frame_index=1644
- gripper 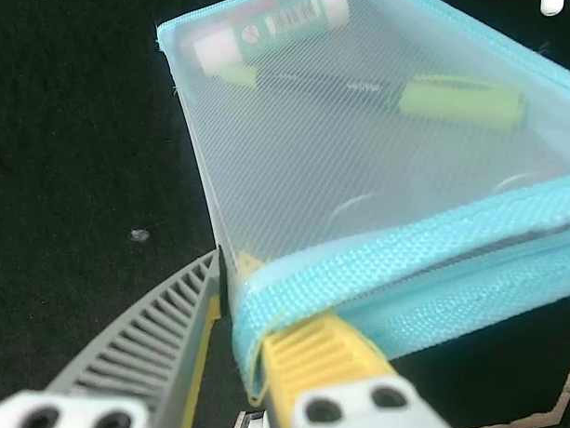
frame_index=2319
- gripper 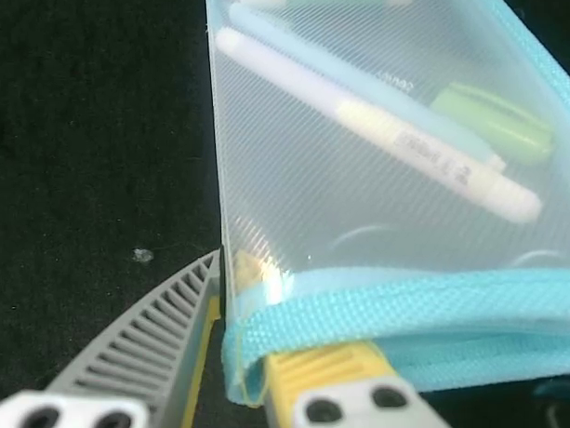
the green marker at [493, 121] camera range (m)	0.186
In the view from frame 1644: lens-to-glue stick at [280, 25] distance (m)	0.261
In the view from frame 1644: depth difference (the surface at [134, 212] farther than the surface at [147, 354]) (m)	0.211
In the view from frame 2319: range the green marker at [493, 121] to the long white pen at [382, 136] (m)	0.050
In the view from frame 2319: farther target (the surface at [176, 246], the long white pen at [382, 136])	surface at [176, 246]
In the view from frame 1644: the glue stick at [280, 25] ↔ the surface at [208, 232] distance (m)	0.143
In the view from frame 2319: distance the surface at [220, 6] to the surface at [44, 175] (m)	0.151
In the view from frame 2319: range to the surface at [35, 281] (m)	0.262
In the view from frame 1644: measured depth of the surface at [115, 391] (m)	0.081
